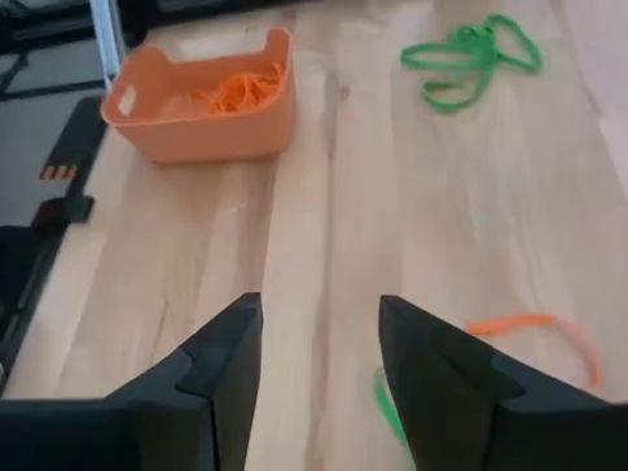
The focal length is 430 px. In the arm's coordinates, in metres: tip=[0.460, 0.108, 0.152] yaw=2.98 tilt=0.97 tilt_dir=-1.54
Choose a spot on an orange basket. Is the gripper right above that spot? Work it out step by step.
Orange basket: pixel (166, 122)
Spot straight below the gripper: (376, 422)
Gap right in the image ≈ -0.124 m
Gap up in the image ≈ 0.203 m
Image right, in the arm's axes = (cos(yaw), sin(yaw)) = (cos(2.98), sin(2.98)) = (-0.987, 0.161)
Image up, in the arm's axes = (-sin(yaw), cos(yaw)) = (-0.161, -0.987)
Move = gap right × image right + gap up × image up = -0.124 × (-0.987, 0.161) + 0.203 × (-0.161, -0.987) = (0.090, -0.220) m
Target = tip + move = (0.460, 0.108) + (0.090, -0.220) = (0.550, -0.112) m
Length of the move = √(0.090² + (-0.220)²) = 0.238 m
Lined up (within 0.02 m)? 0.238 ≥ 0.02, so no
